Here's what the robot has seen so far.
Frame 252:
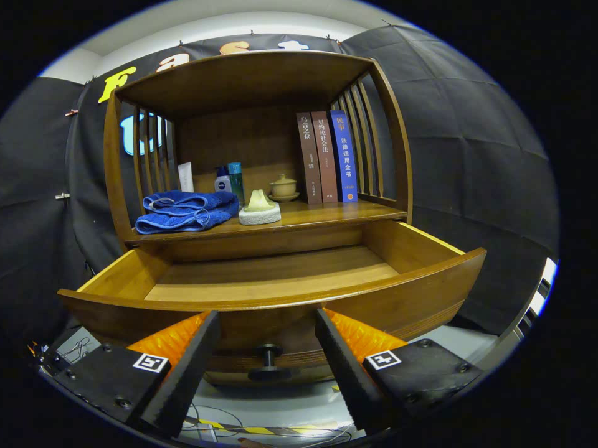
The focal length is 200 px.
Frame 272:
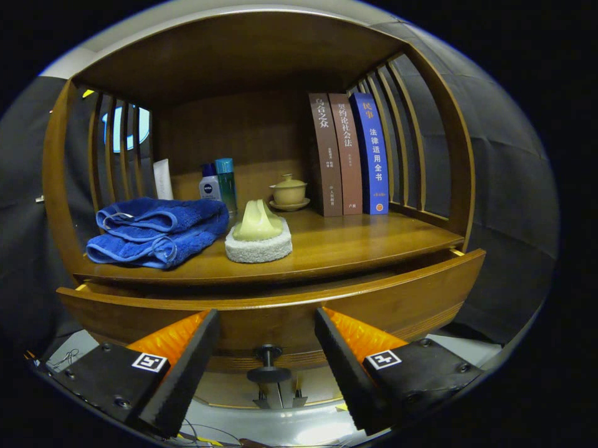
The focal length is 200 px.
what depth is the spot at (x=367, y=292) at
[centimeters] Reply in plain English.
Roughly 13.3 cm from the viewpoint.
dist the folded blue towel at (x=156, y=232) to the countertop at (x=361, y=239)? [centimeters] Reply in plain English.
Estimated: 24.5 cm.
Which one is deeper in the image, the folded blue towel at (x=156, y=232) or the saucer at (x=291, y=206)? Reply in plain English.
The saucer is further.
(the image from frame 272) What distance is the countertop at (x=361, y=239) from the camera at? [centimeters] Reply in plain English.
23.9 cm or so.
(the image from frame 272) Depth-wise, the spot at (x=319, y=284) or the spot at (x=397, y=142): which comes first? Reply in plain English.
The spot at (x=319, y=284) sits closer.
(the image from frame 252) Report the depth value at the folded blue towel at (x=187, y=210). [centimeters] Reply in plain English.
The depth is 33.1 cm.
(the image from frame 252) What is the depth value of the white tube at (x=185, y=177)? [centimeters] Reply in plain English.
About 50.2 cm from the camera.
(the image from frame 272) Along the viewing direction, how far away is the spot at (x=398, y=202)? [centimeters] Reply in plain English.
37.7 cm or so.
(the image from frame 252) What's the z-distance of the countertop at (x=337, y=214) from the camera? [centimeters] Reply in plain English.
That's 35.8 cm.
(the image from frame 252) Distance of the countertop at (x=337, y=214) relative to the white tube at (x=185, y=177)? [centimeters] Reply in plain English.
I get 43.2 cm.
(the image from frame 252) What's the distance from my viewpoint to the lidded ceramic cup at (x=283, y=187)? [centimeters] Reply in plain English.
It's roughly 53.6 cm from the lens.
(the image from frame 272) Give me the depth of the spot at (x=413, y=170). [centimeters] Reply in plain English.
I'd estimate 30.9 cm.
